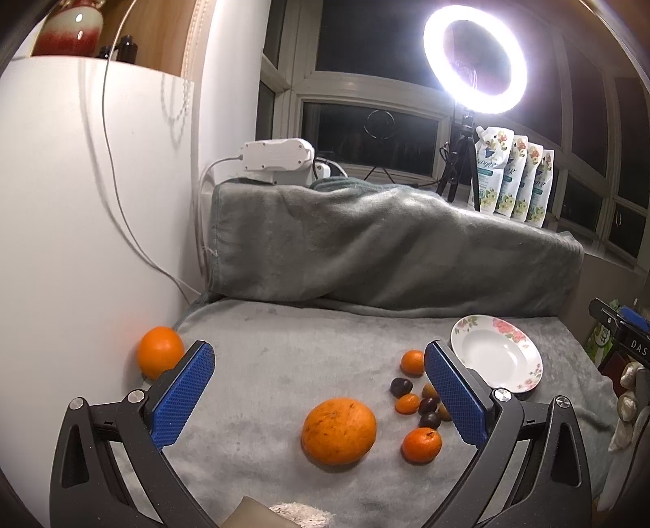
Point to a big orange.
(338,431)
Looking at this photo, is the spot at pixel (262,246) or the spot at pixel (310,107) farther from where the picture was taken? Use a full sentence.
Comparing the spot at pixel (310,107) and the spot at pixel (262,246), the more distant object is the spot at pixel (310,107).
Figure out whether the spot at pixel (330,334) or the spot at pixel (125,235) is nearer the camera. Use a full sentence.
In the comparison between the spot at pixel (125,235) and the spot at pixel (330,334), the closer to the camera is the spot at pixel (125,235).
